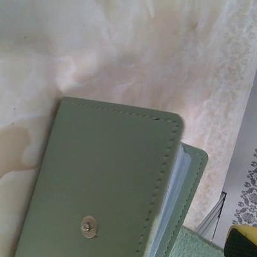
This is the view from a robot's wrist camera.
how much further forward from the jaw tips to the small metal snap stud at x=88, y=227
16mm.
